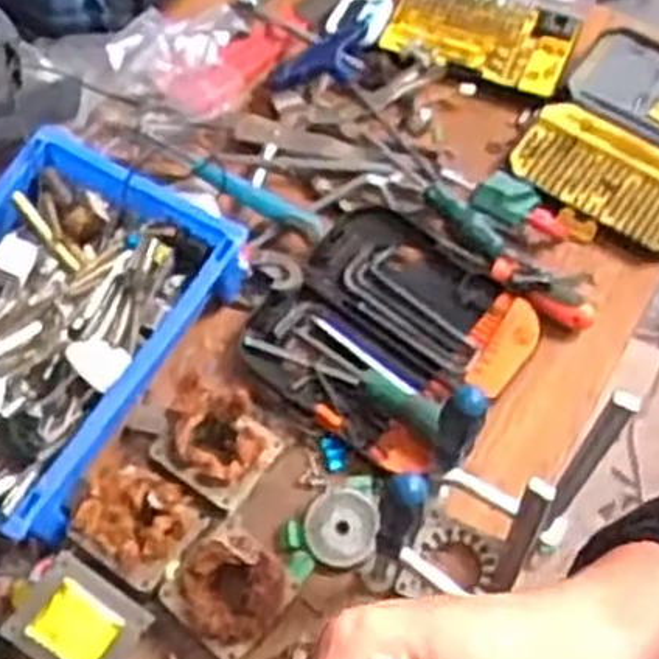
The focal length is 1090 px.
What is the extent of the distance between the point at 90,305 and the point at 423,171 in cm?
36.7

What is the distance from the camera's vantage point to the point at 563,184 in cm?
107.4

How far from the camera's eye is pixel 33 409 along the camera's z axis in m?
0.90

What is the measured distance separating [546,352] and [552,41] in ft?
1.21

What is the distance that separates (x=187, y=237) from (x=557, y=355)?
351mm

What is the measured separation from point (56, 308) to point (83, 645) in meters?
0.28

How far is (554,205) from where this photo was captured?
1.06m

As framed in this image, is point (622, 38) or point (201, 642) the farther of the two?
point (622, 38)

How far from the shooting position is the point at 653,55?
1.17 metres

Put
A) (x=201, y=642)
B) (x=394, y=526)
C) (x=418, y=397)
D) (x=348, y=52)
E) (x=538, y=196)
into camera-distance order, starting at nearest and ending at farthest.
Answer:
(x=394, y=526) → (x=201, y=642) → (x=418, y=397) → (x=538, y=196) → (x=348, y=52)

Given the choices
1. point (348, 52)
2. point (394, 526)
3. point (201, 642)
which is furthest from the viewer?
point (348, 52)

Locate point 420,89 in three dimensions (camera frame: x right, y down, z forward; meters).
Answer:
(0.095, -0.251, 1.138)

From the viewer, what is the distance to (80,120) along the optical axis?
1092mm

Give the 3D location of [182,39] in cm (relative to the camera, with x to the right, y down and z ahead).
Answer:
(-15.3, -30.3, 114.5)

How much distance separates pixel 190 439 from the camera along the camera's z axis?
91.4 centimetres

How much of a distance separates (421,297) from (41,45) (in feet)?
1.51

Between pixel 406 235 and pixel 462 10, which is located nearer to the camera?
pixel 406 235

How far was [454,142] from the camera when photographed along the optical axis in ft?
3.68

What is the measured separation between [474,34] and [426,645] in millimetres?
987

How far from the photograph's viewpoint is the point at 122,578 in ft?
2.81

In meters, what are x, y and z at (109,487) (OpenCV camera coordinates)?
(-0.174, 0.125, 0.873)

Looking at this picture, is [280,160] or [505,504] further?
[280,160]

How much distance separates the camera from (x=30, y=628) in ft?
2.64
